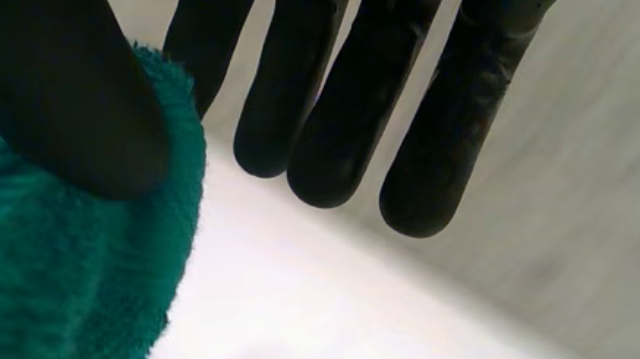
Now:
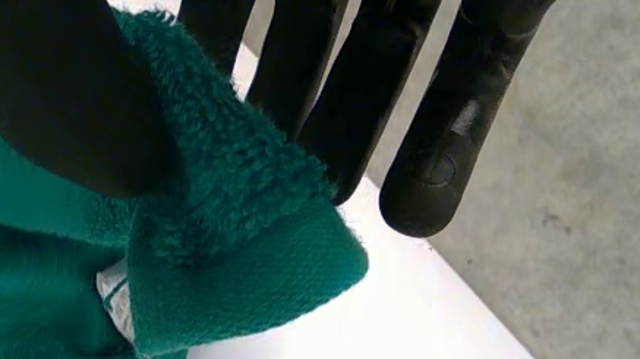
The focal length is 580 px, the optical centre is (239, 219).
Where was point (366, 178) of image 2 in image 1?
[551, 356]
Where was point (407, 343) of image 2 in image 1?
out of view
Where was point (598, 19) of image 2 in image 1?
out of view
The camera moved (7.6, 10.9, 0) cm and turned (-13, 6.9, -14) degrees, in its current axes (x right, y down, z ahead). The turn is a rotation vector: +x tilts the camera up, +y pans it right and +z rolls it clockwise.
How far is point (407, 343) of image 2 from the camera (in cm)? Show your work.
Same point in image 1: out of view, so can't triangulate
Estimated depth ≈ 41.5 cm
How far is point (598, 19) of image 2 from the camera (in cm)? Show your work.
Same point in image 1: out of view, so can't triangulate
Estimated depth ≈ 51.0 cm
